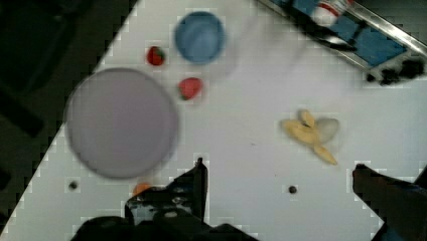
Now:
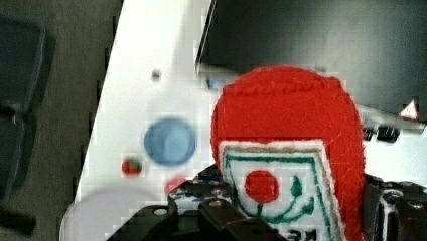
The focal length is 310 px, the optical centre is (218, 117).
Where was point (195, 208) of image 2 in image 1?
on the gripper
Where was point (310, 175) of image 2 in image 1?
out of view
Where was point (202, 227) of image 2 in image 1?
on the gripper
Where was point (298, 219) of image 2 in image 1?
out of view
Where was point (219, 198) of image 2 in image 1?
on the gripper
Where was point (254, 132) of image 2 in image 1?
out of view
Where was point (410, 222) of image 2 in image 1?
on the gripper
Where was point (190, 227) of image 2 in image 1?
on the gripper
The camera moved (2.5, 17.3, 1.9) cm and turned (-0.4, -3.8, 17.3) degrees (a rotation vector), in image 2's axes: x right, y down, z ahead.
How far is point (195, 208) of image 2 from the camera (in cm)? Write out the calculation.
In image 1: it moves with the camera, so can't triangulate
Depth ≈ 11.1 cm
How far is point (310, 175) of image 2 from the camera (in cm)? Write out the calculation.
In image 1: out of view, so can't triangulate
Depth ≈ 13.5 cm
